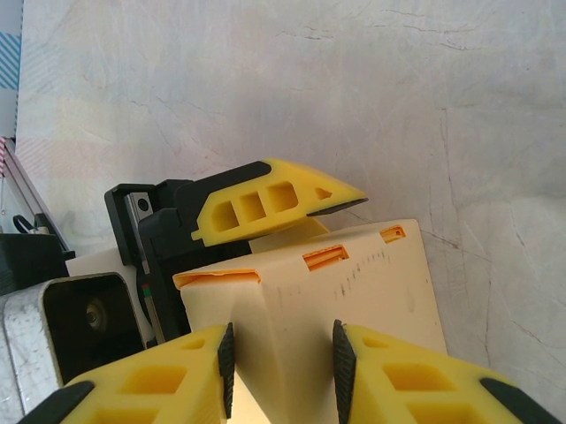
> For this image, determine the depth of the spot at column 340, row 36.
17.3 cm
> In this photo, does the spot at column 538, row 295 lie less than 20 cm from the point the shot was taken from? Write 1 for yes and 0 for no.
1
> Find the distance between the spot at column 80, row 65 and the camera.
38.0 cm
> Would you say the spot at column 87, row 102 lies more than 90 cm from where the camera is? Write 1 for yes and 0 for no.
0
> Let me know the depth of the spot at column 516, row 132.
12.9 cm
